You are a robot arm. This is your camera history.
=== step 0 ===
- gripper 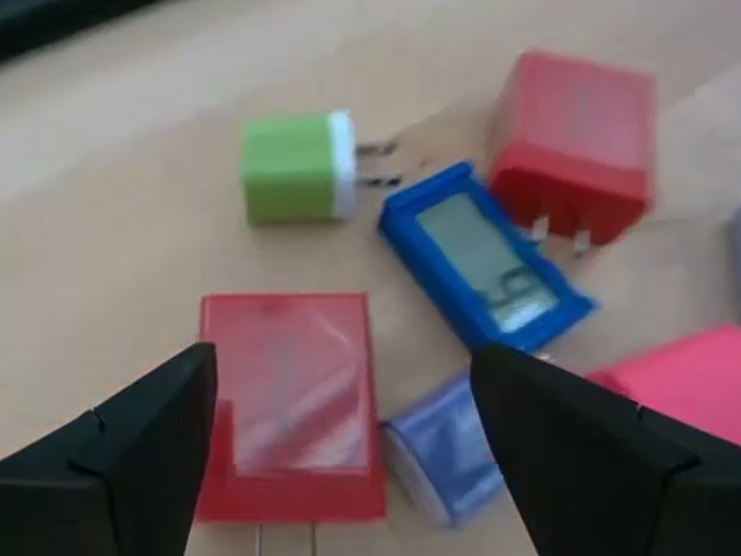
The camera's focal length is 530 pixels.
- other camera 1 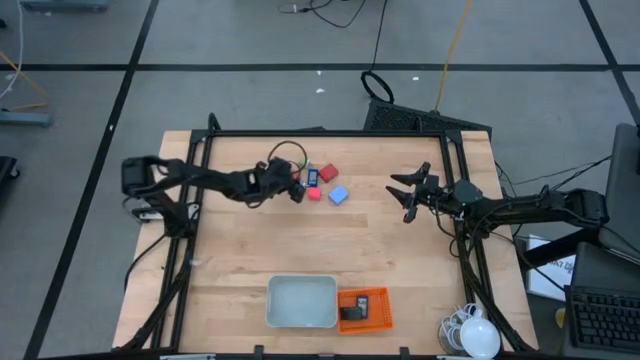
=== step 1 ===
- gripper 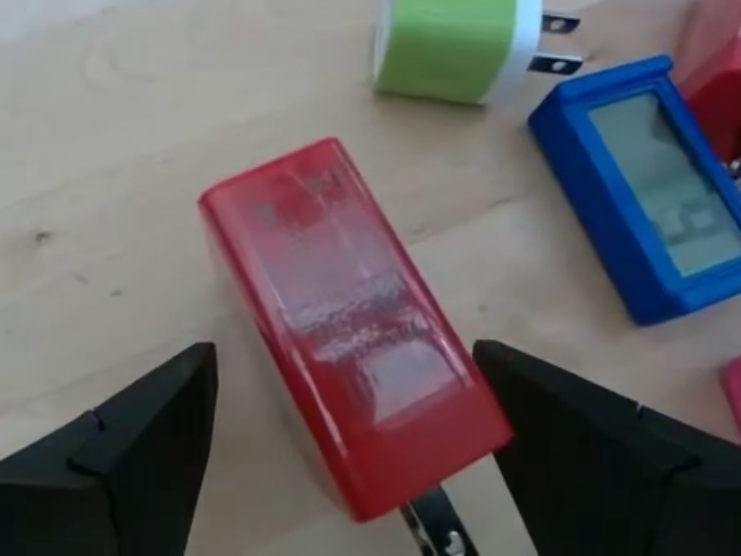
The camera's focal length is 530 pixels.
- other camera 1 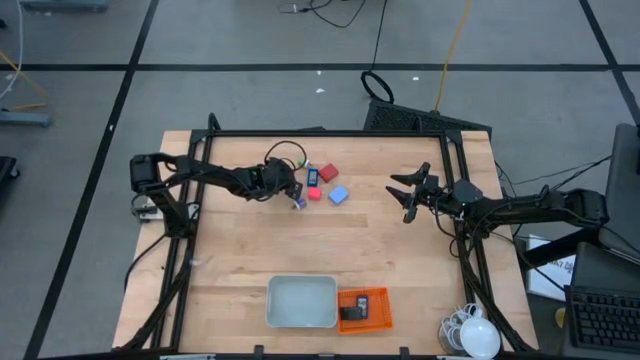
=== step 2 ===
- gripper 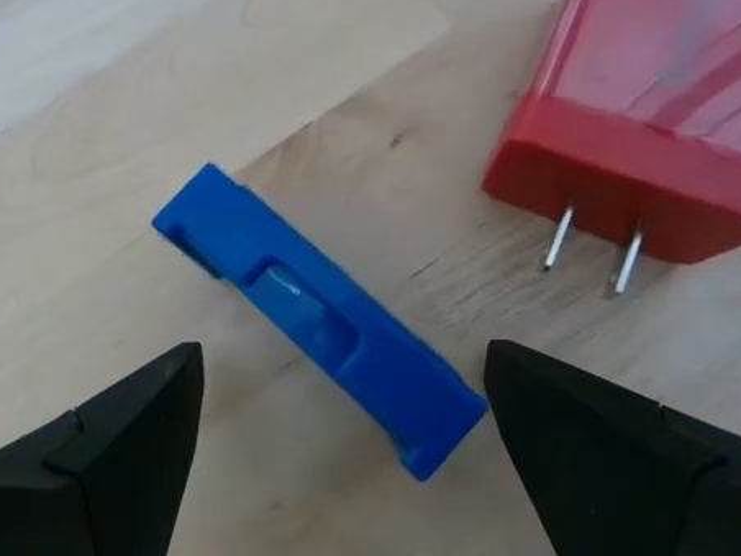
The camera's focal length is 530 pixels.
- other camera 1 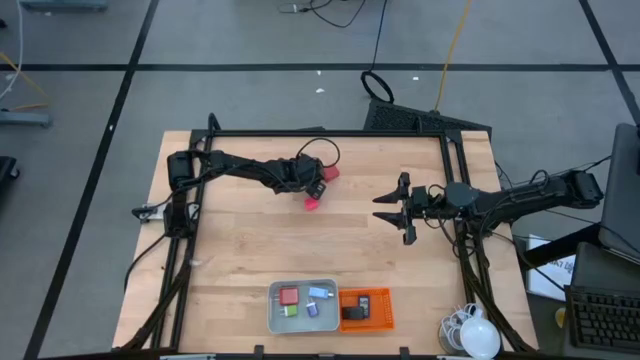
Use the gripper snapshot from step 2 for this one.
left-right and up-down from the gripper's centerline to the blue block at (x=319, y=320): 0.006 m left, 0.017 m up
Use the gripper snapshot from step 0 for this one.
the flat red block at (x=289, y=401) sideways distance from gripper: 0.011 m left
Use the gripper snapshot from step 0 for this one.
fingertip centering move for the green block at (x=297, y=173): 0.009 m left, 0.027 m up
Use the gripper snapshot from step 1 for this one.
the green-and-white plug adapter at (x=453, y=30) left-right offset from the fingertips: 0.027 m right
